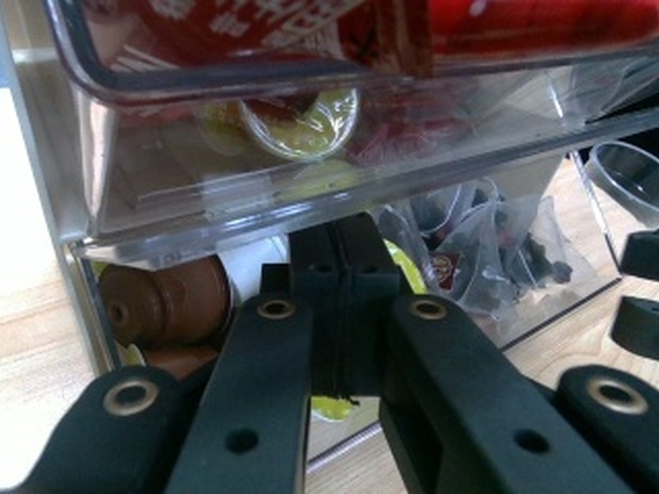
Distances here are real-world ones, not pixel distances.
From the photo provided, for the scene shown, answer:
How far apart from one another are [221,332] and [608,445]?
14.3 centimetres

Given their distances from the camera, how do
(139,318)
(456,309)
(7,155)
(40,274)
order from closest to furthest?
(456,309) < (139,318) < (40,274) < (7,155)

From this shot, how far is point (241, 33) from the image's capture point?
4.3cm

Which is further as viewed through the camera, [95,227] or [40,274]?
[40,274]

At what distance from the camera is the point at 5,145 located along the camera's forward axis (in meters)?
0.28

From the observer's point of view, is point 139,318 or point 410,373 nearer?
point 410,373

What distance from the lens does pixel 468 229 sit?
24.8 centimetres

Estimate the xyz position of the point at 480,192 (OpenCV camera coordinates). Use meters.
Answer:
(0.088, -0.032, 0.269)

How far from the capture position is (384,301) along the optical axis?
8.9 cm

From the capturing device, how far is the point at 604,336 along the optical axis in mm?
336

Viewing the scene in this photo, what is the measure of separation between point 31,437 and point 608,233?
0.45m

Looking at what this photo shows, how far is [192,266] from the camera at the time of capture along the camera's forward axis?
0.17 m

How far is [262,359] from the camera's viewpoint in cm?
6.5

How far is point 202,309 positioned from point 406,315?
0.11 meters

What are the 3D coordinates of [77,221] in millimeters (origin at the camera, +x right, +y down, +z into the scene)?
(-70, -7, 118)

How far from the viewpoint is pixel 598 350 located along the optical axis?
1.070ft

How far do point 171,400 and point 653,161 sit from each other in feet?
1.14

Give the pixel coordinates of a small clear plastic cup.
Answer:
(639, 186)
